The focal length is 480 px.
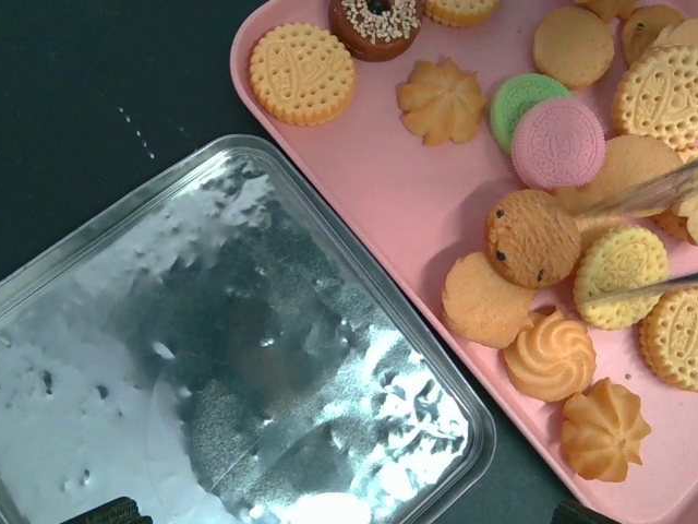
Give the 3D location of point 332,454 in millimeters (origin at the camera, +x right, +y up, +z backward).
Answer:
(-7, -82, -202)

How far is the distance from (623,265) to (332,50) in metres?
0.161

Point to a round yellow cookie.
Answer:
[622,273]

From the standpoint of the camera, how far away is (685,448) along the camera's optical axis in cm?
21.6

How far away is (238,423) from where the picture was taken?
0.656 ft

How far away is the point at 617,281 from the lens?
8.18 inches

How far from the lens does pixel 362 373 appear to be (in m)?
0.208

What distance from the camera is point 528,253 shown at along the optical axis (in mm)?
200

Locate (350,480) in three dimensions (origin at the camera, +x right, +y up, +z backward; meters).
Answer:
(0.001, -0.093, -0.201)

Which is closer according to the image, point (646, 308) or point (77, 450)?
point (77, 450)

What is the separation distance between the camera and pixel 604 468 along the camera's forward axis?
19.7cm

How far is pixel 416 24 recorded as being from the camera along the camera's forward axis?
22.0 cm

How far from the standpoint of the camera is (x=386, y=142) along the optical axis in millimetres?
225

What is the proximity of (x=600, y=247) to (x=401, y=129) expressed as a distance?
0.339 feet

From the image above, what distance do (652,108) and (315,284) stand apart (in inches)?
6.96

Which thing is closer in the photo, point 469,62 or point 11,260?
point 11,260

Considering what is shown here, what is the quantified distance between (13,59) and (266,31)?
118 millimetres

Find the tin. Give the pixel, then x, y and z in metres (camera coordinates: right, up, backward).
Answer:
[185,360], at (-0.070, -0.042, -0.202)
